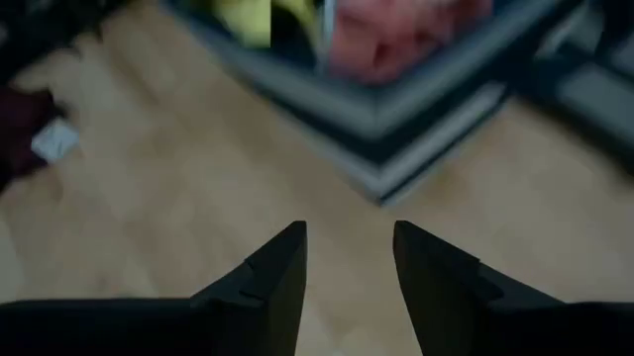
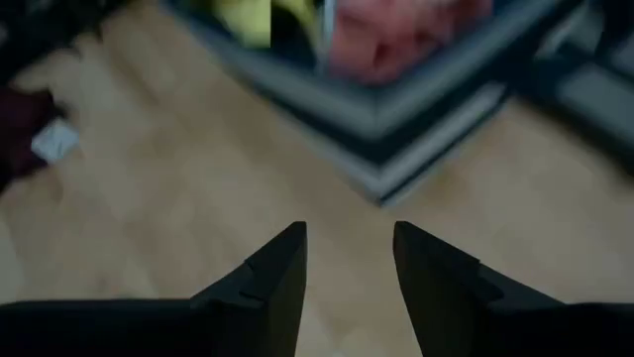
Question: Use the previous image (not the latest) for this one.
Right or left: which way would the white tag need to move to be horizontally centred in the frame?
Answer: Right

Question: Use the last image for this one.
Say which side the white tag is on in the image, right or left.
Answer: Left

